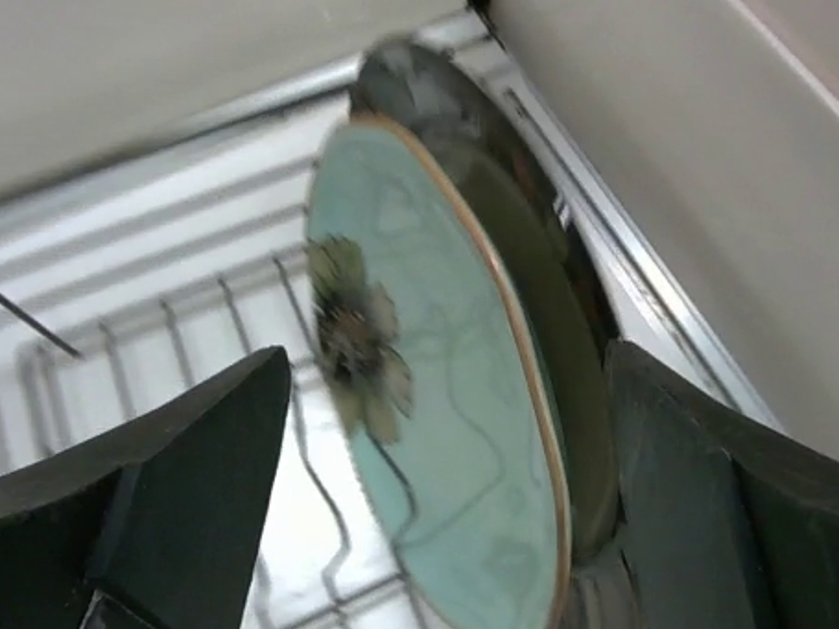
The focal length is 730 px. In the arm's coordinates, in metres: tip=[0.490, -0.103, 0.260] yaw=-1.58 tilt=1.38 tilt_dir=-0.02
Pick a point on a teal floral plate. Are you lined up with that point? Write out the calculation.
Teal floral plate: at (441, 465)
Going straight down, the gripper lands at: (448, 484)
Offset right in the picture ~ -0.003 m
Offset up in the picture ~ 0.007 m
Picture right, in the arm's axes = (cos(yaw), sin(yaw)) = (cos(-1.58), sin(-1.58)) = (-0.009, -1.000)
Picture up, in the arm's axes = (-sin(yaw), cos(yaw)) = (1.000, -0.009)
Move = offset right * picture right + offset up * picture up = -0.003 * (-0.009, -1.000) + 0.007 * (1.000, -0.009) = (0.007, 0.003) m
New position = tip + move = (0.490, -0.103) + (0.007, 0.003) = (0.497, -0.100) m
Length of the move = sqrt(0.007**2 + 0.003**2) = 0.008 m
Lined up (within 0.02 m)? 0.008 < 0.02, so yes
